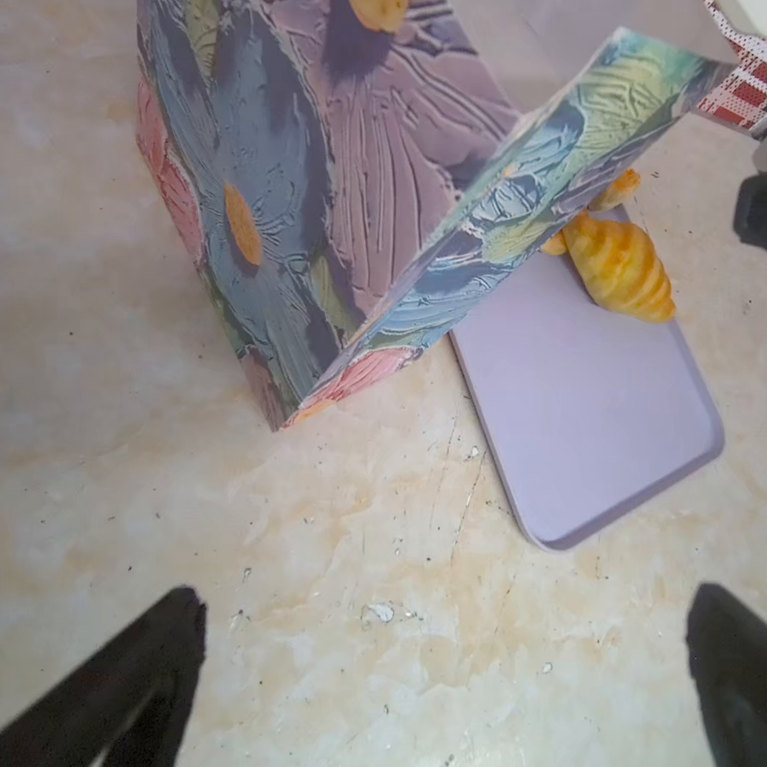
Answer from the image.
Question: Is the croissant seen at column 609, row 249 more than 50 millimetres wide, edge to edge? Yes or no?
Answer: Yes

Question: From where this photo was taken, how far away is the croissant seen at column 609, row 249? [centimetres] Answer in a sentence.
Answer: The croissant seen at column 609, row 249 appears at a camera distance of 44.3 centimetres.

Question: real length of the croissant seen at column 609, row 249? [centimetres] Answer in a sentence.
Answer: Measured along its longest side, the croissant seen at column 609, row 249 is about 10.7 centimetres.

